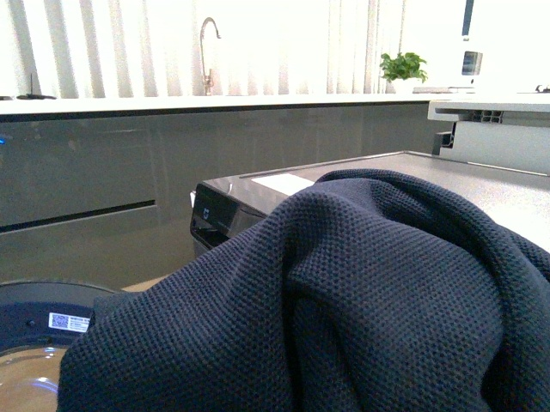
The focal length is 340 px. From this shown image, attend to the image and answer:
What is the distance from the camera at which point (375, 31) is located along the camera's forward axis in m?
2.439

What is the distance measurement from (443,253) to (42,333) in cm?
56.8

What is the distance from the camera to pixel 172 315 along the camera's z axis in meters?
0.066

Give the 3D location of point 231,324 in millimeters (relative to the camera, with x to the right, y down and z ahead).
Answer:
(-8, 21, 62)

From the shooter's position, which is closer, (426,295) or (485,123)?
(426,295)

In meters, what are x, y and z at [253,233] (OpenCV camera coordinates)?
(-0.004, 0.005, 0.072)

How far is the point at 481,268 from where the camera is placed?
66 millimetres

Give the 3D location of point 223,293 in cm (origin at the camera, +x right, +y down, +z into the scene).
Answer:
(-1.0, 1.6, 6.7)

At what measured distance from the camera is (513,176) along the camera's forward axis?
1.899 feet

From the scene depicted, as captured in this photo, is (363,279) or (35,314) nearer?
(363,279)

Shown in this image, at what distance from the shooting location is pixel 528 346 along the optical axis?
6.1cm

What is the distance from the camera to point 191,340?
62 mm

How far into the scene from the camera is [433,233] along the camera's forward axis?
0.245 ft

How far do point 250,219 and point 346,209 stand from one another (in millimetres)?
356

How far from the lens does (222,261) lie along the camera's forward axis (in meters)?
0.072

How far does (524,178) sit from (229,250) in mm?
644

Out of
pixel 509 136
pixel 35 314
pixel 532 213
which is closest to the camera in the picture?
pixel 532 213

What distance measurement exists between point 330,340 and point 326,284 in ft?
0.036

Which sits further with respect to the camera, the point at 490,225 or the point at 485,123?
the point at 485,123

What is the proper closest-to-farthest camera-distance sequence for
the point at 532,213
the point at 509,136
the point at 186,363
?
1. the point at 186,363
2. the point at 532,213
3. the point at 509,136

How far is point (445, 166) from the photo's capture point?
671 millimetres
